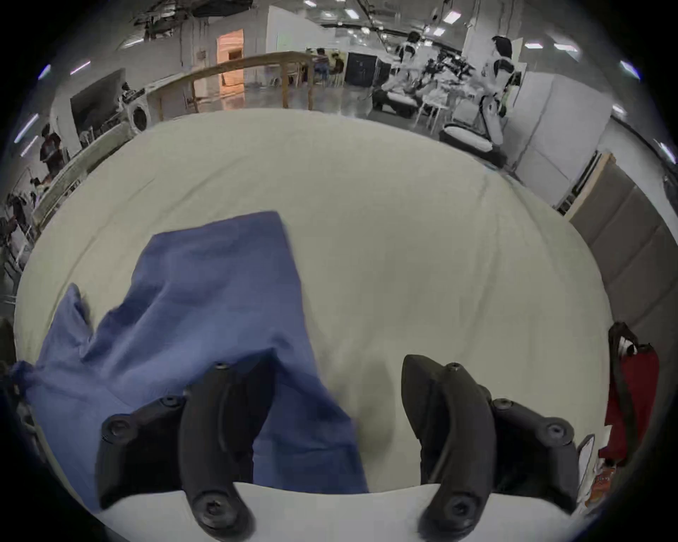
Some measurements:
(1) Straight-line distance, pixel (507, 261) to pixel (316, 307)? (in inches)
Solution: Close to 9.6 inches.
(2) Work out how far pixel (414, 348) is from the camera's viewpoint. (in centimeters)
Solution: About 13.3 centimeters from the camera.
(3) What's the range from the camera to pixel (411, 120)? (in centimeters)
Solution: The depth is 245.1 centimeters.
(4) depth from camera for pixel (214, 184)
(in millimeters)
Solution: 219 millimeters from the camera.
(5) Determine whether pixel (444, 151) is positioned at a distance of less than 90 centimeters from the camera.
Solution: Yes
